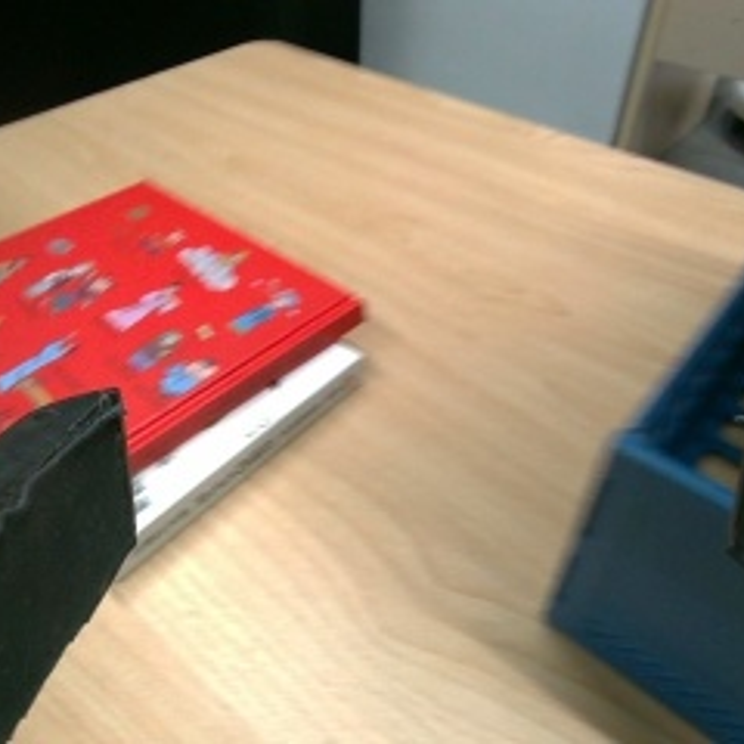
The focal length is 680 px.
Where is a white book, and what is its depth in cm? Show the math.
Pixel: (184, 482)
Opposite edges: (211, 429), (246, 472)
Span in pixels = sqrt((246 - 211)^2 + (472 - 429)^2) = 55 px
Actual span: about 2.1 cm
Depth = focal length * actual span / span in pixels = 680 * 2.1 / 55 = 26.0 cm
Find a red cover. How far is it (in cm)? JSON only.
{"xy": [131, 299], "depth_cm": 29.6}
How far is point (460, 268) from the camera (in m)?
0.36
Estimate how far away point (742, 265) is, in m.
0.36
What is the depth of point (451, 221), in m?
0.39
